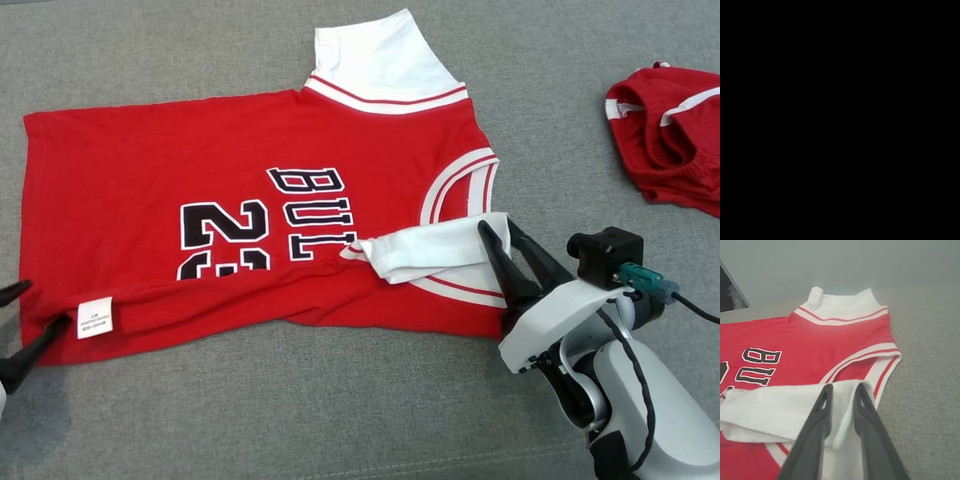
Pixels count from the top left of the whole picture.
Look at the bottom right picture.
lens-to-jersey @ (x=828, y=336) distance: 8.8 in.
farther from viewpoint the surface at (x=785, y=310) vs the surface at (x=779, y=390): The surface at (x=785, y=310).
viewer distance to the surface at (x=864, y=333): 7.9 in.
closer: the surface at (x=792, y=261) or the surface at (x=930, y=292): The surface at (x=930, y=292).
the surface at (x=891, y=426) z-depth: 5.1 in.
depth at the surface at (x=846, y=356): 7.2 in.
